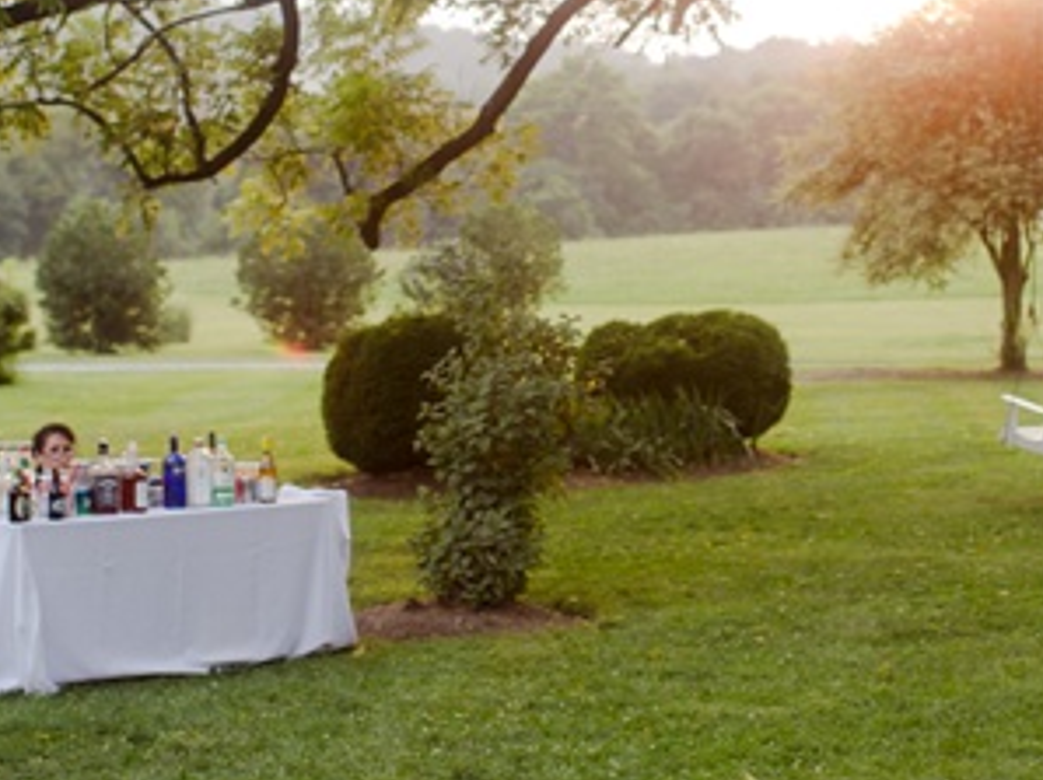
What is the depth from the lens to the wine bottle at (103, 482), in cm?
1011.7
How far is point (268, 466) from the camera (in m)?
10.773
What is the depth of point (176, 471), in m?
10.391
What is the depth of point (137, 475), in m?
10.285
